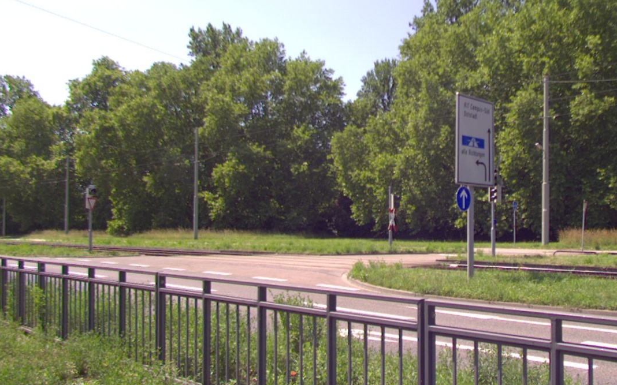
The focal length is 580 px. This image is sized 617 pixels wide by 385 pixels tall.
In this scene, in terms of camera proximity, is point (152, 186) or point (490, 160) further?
point (152, 186)

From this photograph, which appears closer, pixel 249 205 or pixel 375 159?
pixel 375 159

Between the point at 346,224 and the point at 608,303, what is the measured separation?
5807 cm

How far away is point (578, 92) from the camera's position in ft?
131

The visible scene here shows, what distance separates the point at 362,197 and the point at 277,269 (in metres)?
31.6

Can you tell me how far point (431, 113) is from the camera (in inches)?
1886

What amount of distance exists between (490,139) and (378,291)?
468 cm

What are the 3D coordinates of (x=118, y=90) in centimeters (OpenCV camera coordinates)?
(-2370, -1247, 7750)

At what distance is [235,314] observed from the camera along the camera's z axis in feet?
34.0

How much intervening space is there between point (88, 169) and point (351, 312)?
6643 centimetres

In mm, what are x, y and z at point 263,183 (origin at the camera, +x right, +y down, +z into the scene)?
(-5070, -1043, 69275)

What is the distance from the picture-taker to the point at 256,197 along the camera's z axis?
68.2m

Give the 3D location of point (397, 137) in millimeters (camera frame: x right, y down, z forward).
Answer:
(8744, -5182, 55854)

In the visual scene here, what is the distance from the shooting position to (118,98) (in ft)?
255

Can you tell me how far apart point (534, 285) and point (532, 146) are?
32291mm

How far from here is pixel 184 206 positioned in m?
68.2

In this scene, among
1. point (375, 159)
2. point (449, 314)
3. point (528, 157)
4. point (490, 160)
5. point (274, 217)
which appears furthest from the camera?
point (274, 217)

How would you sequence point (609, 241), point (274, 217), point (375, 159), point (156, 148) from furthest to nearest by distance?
point (156, 148)
point (274, 217)
point (375, 159)
point (609, 241)

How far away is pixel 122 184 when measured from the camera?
7071 cm

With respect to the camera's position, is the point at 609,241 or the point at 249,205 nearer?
the point at 609,241

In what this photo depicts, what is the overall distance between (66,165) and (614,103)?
62.9m

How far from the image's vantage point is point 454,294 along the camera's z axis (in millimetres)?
12438

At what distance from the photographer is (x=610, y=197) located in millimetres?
37730
